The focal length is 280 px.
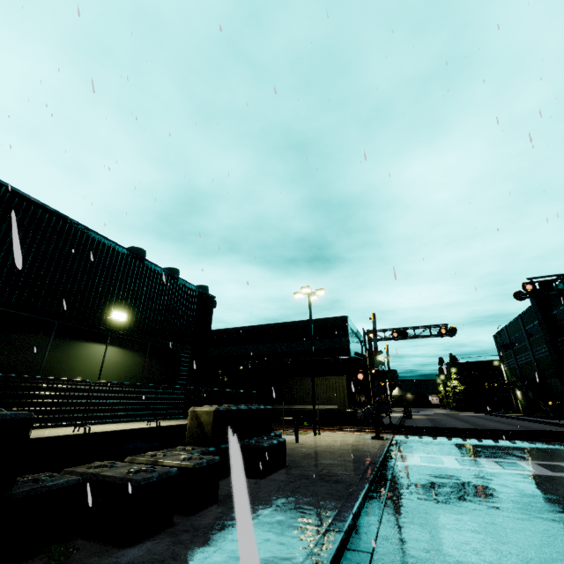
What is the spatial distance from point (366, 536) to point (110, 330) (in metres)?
7.97

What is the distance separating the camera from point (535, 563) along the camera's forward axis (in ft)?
14.1

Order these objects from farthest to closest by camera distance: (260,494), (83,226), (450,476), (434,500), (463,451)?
(463,451), (450,476), (83,226), (434,500), (260,494)

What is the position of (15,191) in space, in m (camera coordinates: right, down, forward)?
(-6.11, -2.07, 6.46)

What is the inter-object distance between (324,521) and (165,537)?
2.72 metres

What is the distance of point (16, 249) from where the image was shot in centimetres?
129

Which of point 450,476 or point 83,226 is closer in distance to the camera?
point 83,226

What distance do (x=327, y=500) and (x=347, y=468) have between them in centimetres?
344

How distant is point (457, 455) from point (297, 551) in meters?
12.7

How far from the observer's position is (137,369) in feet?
30.0

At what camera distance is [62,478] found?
14.9ft

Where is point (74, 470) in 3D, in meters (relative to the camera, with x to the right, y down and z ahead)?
(-3.77, 3.42, 5.12)

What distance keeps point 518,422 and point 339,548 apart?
43.5 meters

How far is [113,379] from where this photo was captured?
27.3 feet

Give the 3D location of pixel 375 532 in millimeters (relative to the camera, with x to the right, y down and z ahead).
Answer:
(1704, 4553, 5121)

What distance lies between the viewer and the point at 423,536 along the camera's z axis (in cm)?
515

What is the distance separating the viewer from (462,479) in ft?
29.2

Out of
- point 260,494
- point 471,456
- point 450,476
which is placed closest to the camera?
point 260,494

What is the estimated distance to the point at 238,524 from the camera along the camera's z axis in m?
0.23

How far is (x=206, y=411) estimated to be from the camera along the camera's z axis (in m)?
8.12

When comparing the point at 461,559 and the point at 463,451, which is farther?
the point at 463,451

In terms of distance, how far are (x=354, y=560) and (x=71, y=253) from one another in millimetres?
9062

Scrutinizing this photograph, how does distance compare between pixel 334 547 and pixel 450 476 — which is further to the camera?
pixel 450 476
